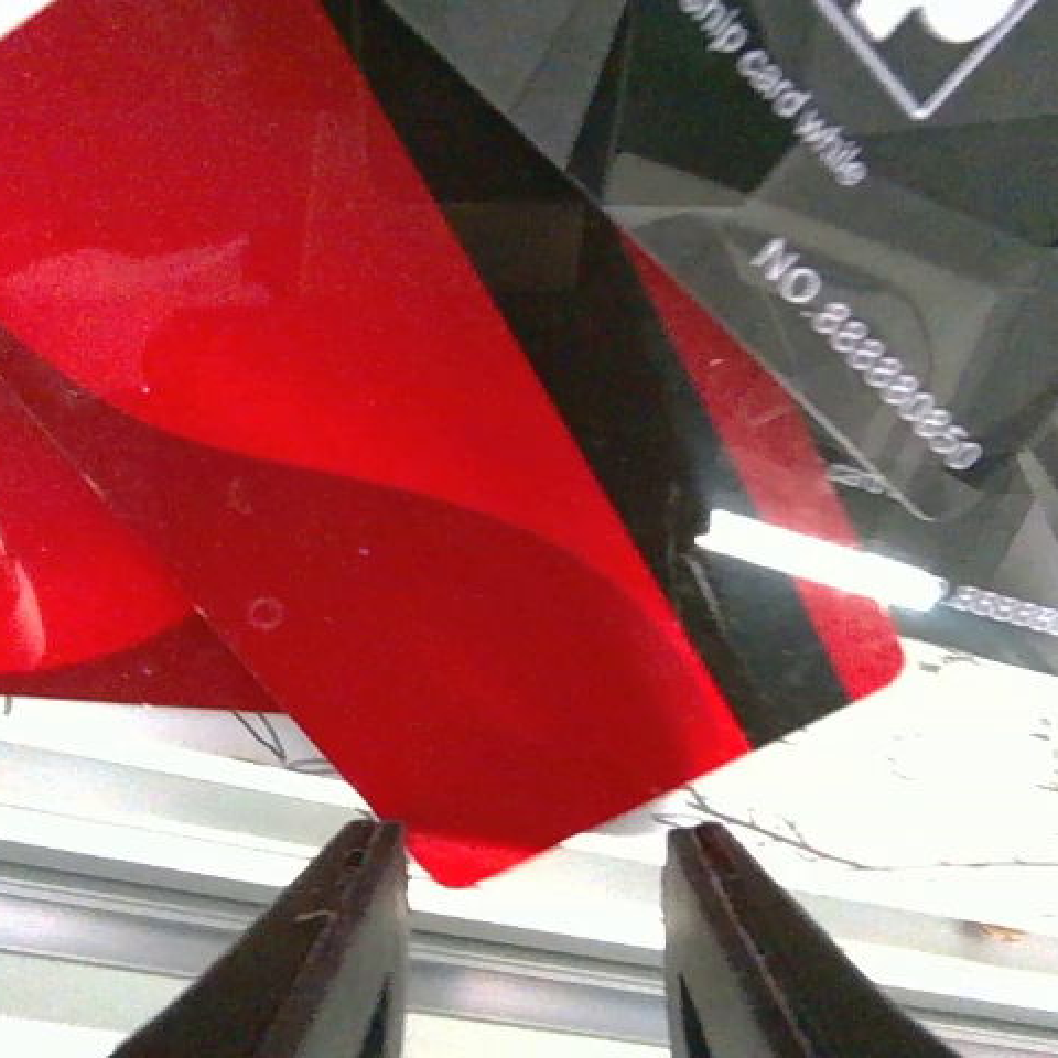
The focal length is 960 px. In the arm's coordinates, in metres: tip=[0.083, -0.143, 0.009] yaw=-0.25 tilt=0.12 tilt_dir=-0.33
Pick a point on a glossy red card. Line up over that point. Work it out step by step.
Glossy red card: at (344, 362)
Where the gripper would land: (533, 829)
Offset right in the picture ≈ -0.014 m
Offset up in the picture ≈ 0.051 m
Picture right, in the arm's axes = (cos(yaw), sin(yaw)) = (cos(-0.25), sin(-0.25)) = (0.969, -0.247)
Picture up, in the arm's axes = (-sin(yaw), cos(yaw)) = (0.247, 0.969)
Move = offset right * picture right + offset up * picture up = -0.014 * (0.969, -0.247) + 0.051 * (0.247, 0.969) = (-0.001, 0.053) m
Target = tip + move = (0.083, -0.143) + (-0.001, 0.053) = (0.082, -0.090) m
Distance to move = sqrt((-0.001)^2 + 0.053^2) = 0.053 m
Lined up before the move (within 0.02 m)? 0.053 >= 0.02, so no
